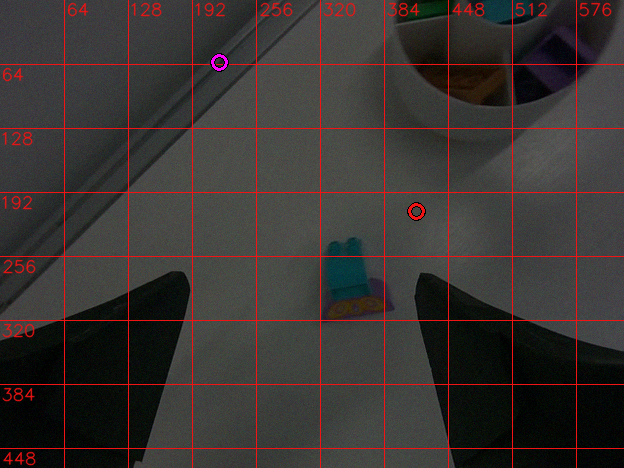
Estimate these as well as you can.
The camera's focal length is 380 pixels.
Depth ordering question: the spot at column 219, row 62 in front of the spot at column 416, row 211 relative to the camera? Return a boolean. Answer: False
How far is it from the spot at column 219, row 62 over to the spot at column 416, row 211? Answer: Straight line: 27.5 cm.
